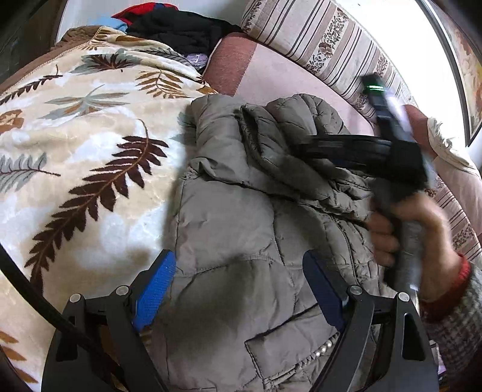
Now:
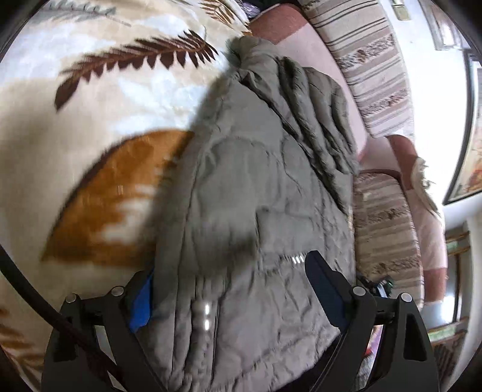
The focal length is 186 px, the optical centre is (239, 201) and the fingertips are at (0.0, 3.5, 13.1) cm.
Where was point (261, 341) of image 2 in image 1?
out of view
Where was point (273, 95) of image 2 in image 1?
[238, 175]
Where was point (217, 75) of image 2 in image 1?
[173, 177]
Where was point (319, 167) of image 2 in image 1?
[333, 210]
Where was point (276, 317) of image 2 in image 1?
out of view
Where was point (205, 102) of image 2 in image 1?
[167, 224]
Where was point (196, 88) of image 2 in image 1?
[151, 213]
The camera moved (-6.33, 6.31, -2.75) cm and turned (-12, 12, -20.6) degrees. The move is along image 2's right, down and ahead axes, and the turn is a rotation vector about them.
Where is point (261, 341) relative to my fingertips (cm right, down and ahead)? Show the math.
Same point in image 1: out of view, so can't triangulate
Depth by eye ≈ 11.1 cm
Right of the camera ≈ 1.7 cm
Down from the camera ≈ 10.6 cm
Offset = (right, down, depth) - fingertips = (1.7, 10.6, 11.1) - (0.0, 3.5, 13.1) = (1.7, 7.1, -2.0) cm
Is that point where the fingertips would close? no
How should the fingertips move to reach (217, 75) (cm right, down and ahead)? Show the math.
Same point in image 1: (173, 177)
Lens distortion: large, but it mostly cancels out here
With the camera's turn undone = (173, 177) rotated by (12, -12, 20.6) degrees = (142, 98)
Disparity in x = 142 - 217 = -75 px
Pixels from centre = 142 - 239 = -97 px
Depth = (focal length × move right - pixels from centre × move ahead) / disparity = (186 × (-6.33) - (-97) × (-2.75)) / (-75) = (-1177.38 - 266.75) / (-75) = -1444.13 / (-75) = 19.3 cm
Right of the camera ≈ -2.7 cm
Down from the camera ≈ -15.8 cm
Offset = (right, down, depth) - fingertips = (-2.7, -15.8, 19.3) - (0.0, 3.5, 13.1) = (-2.7, -19.3, 6.2) cm
Is that point where the fingertips would close? no
